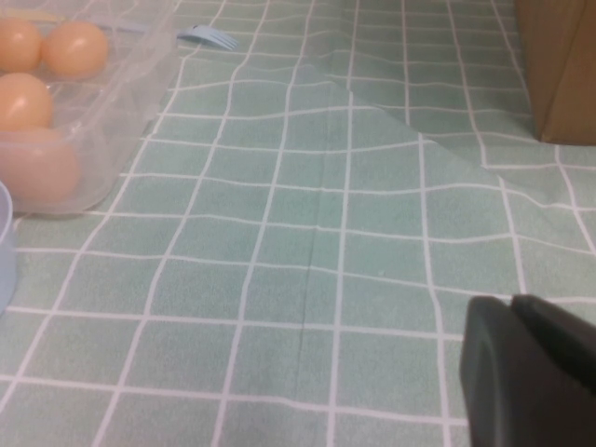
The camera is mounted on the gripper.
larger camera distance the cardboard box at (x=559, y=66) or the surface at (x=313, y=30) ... surface at (x=313, y=30)
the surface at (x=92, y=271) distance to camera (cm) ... 31
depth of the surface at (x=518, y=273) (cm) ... 29
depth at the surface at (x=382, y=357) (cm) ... 26
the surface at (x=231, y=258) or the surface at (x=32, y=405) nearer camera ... surface at (x=32, y=405)
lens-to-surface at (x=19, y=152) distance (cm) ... 30
